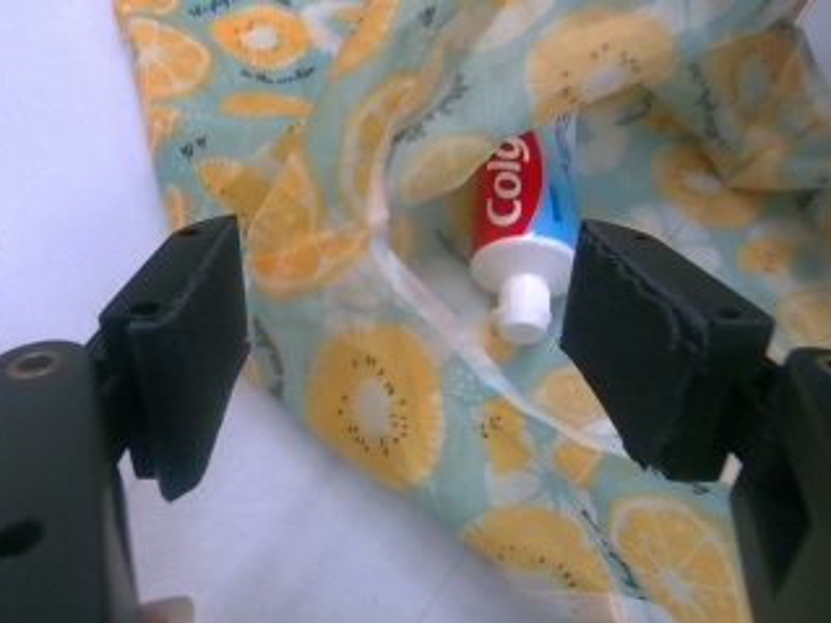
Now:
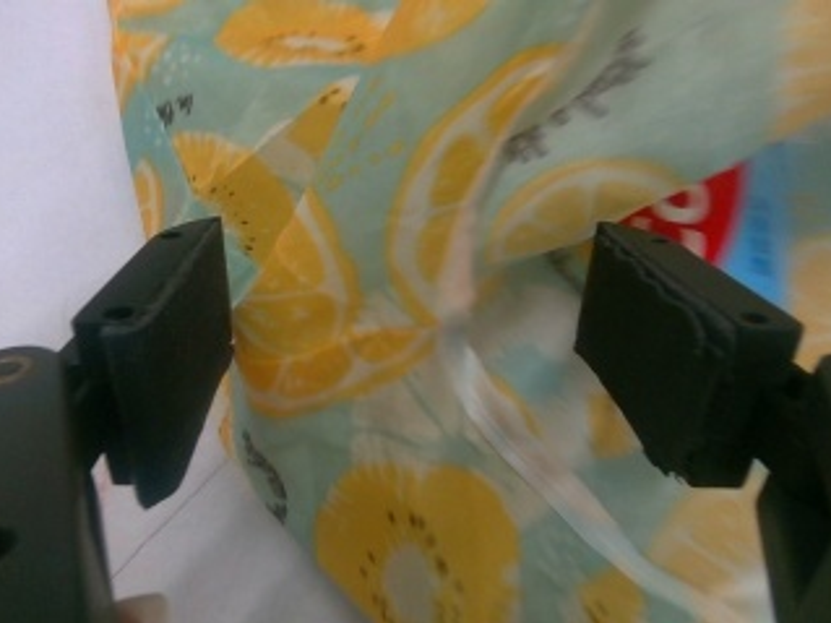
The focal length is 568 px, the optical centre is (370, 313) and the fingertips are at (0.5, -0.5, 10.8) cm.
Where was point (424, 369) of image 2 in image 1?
[365, 258]
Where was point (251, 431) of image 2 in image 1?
[259, 315]
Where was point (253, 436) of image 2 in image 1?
[261, 319]
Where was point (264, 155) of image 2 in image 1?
[256, 166]
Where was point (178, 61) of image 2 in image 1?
[194, 118]
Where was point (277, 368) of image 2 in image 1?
[277, 259]
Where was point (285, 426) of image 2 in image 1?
[282, 306]
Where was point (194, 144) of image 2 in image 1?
[208, 166]
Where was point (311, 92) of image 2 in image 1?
[283, 127]
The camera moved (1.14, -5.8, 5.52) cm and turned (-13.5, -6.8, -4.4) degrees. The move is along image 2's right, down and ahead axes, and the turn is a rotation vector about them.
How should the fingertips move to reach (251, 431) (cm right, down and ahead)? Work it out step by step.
In image 1: (259, 315)
Lens distortion: small
Corrected for the turn = (259, 315) rotated by (13.5, 6.8, 4.4) degrees = (331, 174)
Parallax in y = 174 - 431 = -257 px
Pixels from centre = 174 - 313 = -139 px
Depth = (focal length * move down - pixels from centre * move ahead) / parallax = (568 * (-5.8) - (-139) * 5.52) / (-257) = (-3294.4 - (-767.28)) / (-257) = -2527.12 / (-257) = 9.8 cm
Right of the camera = (x - centre x) * depth / focal length = (251 - 370) * 9.8 / 568 = -2.1 cm
Down from the camera = (y - centre y) * depth / focal length = (431 - 313) * 9.8 / 568 = 2.0 cm
Offset = (right, down, depth) - fingertips = (-2.1, 2.0, 9.8) - (0.5, -0.5, 10.8) = (-2.6, 2.5, -1.0) cm
Would closing now pinch that exact spot? no
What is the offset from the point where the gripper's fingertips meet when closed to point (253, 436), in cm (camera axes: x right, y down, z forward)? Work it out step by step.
In image 1: (261, 319)
Lens distortion: small
Corrected for the turn = (261, 319) rotated by (13.5, 6.8, 4.4) degrees = (333, 178)
Parallax in y = 178 - 436 = -258 px
Pixels from centre = 178 - 313 = -135 px
Depth = (focal length * move down - pixels from centre * move ahead) / parallax = (568 * (-5.8) - (-135) * 5.52) / (-258) = (-3294.4 - (-745.2)) / (-258) = -2549.2 / (-258) = 9.9 cm
Right of the camera = (x - centre x) * depth / focal length = (253 - 370) * 9.9 / 568 = -2.0 cm
Down from the camera = (y - centre y) * depth / focal length = (436 - 313) * 9.9 / 568 = 2.1 cm
Offset = (right, down, depth) - fingertips = (-2.0, 2.1, 9.9) - (0.5, -0.5, 10.8) = (-2.5, 2.6, -0.9) cm
Would closing now pinch that exact spot? no
